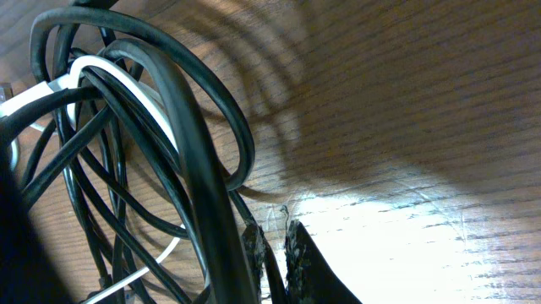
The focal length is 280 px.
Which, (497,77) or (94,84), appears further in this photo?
(94,84)

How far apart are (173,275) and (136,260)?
0.095ft

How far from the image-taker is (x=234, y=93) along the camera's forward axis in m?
0.123

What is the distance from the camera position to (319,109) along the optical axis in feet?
0.363

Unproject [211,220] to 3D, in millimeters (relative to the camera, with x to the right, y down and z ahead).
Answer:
(-13, 16, 64)

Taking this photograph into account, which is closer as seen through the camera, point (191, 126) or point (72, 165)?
point (191, 126)

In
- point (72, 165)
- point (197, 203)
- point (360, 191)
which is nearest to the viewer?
point (197, 203)

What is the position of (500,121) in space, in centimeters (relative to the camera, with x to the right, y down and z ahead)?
(7.7, -1.0, 8.9)

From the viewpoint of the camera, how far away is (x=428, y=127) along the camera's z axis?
0.098 metres

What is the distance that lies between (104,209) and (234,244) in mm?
139

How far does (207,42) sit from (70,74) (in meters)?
0.075

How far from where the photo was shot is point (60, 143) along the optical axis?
161 millimetres

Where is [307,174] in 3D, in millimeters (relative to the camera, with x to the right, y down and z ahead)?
(17, 10, 119)

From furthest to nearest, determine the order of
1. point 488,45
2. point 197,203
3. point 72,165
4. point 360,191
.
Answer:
point 72,165, point 360,191, point 488,45, point 197,203

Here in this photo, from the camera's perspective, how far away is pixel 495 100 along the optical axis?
89 mm

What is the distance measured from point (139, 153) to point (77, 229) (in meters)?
0.093

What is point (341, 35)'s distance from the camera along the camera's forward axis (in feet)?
0.334

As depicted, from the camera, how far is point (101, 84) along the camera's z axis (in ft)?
0.403

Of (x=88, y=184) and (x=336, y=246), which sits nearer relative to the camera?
(x=336, y=246)

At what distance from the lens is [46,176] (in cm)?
12.7

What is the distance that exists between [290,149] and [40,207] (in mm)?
205

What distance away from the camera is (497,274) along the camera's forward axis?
0.326ft

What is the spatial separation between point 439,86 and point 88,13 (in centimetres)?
14.1
